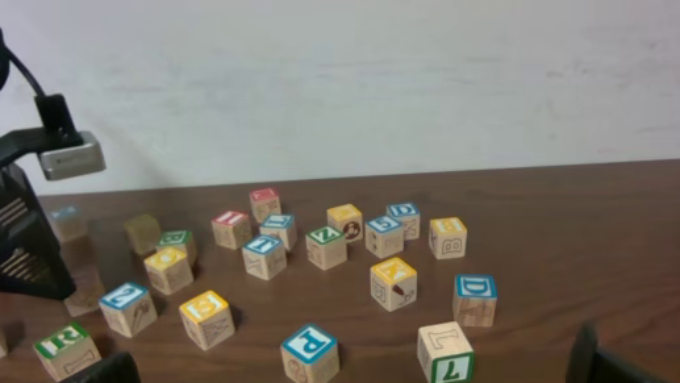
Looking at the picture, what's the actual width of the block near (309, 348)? 0.042 m.
